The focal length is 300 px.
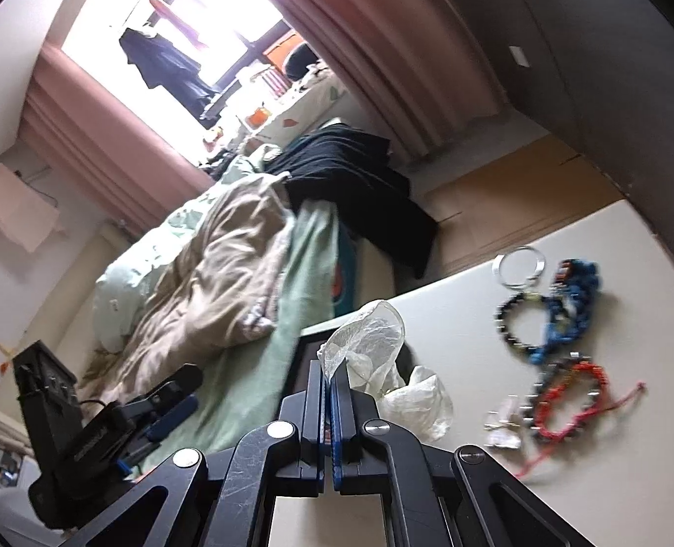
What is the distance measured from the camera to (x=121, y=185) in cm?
166.3

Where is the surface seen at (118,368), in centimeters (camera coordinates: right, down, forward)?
(-100.3, 42.3, 108.0)

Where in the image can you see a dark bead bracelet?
(524,319)

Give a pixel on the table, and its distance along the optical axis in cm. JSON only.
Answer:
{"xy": [466, 327], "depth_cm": 25.8}

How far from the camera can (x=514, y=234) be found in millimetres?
817

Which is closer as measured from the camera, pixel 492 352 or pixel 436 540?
pixel 436 540

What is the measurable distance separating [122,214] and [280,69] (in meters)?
1.617

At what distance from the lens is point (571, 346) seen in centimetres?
17.6

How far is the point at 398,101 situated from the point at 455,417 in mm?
1405

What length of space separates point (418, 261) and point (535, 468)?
0.873m

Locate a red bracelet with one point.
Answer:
(570,400)

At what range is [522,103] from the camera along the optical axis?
1.061 metres

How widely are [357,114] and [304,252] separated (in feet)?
3.564

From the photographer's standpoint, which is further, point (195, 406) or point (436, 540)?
point (195, 406)

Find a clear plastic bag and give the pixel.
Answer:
(366,336)

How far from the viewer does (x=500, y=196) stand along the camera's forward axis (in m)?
0.954

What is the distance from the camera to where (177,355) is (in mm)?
517

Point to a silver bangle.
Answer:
(519, 265)

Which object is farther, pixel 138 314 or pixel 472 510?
pixel 138 314

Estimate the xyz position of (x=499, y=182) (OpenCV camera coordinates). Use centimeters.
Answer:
(61.6, -35.2, 100.3)

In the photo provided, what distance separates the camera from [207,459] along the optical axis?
0.216ft

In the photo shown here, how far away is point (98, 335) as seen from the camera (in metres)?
1.160
